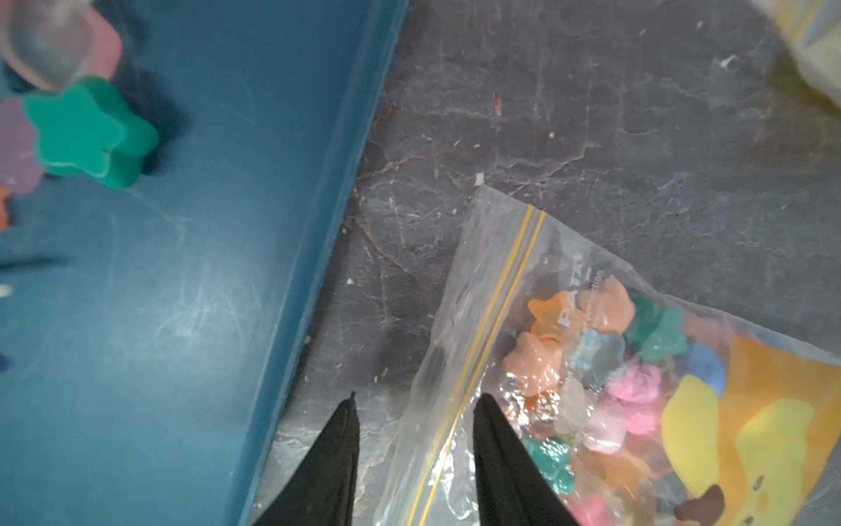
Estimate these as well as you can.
- Work out how far left or right the yellow duck is from the claw.
- Close to 14.1 cm right.
- How far must I push the gripper forward so the fingertips line up with the blue tray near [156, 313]?
- Looks like 1.3 cm.
- vertical offset, wrist-cam image, gripper line to the blue tray
- Jog 3.0 cm up.
- How far is it, along the gripper's heading, from the fingertips to the ziploc bag near [673, 411]?
- That'd be 1.7 cm.
- Relative to the gripper, how far over to the left or right is the ziploc bag near [673, 411]?
- 10.3 cm right.
- Where along the depth axis is the yellow duck, counting from the camera?
- 12.3 cm from the camera.
